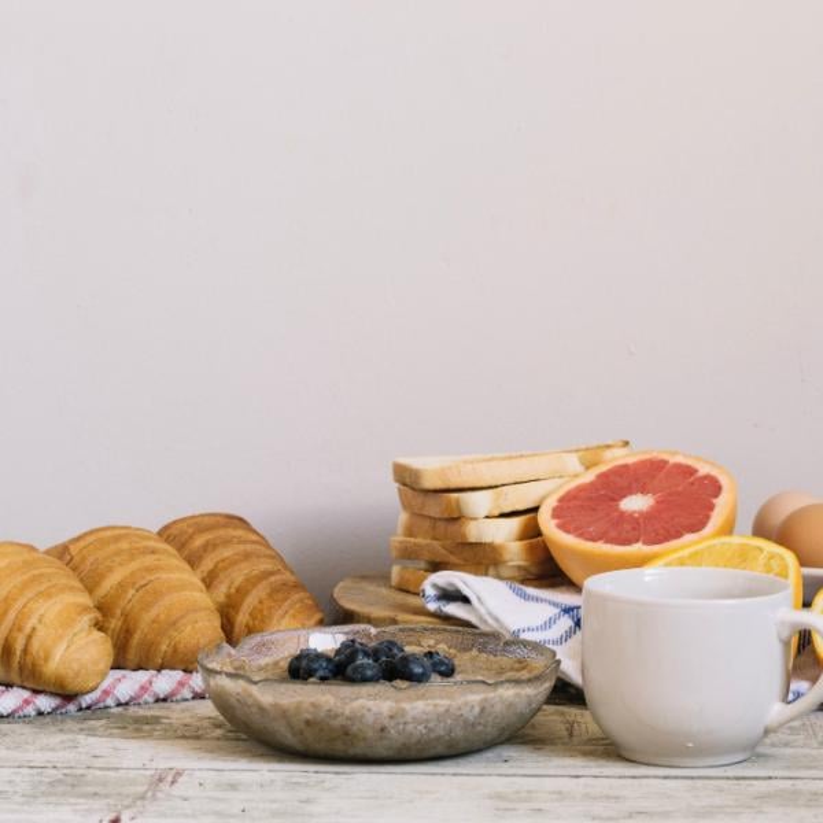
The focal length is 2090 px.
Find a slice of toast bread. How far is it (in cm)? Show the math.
Position in the image: (499, 468)
Edges: (395, 476), (626, 451)
Size in pixels = √((626 - 395)² + (476 - 451)²) = 232 px
Real size ≈ 12.9 cm
Distance from the camera = focal length × real size / size in pixels = 2090 × 12.9 / 232 = 116.2 cm
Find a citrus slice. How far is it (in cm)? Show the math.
Position in the image: (635, 512)
Edges: (543, 537), (734, 484)
Size in pixels = √((734 - 543)² + (537 - 484)²) = 198 px
Real size ≈ 10.8 cm
Distance from the camera = focal length × real size / size in pixels = 2090 × 10.8 / 198 = 114.0 cm
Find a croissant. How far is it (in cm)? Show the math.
Position in the image: (143, 597)
Edges: (82, 534), (196, 664)
Size in pixels = √((196 - 82)² + (664 - 534)²) = 173 px
Real size ≈ 8.9 cm
Distance from the camera = focal length × real size / size in pixels = 2090 × 8.9 / 173 = 107.5 cm
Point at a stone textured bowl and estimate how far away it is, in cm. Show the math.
Position in the image: (380, 702)
Edges: (210, 694), (547, 694)
Size in pixels = 547 - 210 = 337 px
Real size ≈ 15.0 cm
Distance from the camera = focal length × real size / size in pixels = 2090 × 15.0 / 337 = 93.0 cm
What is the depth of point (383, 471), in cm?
131.7
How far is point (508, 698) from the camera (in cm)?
92.9
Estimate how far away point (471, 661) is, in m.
0.99
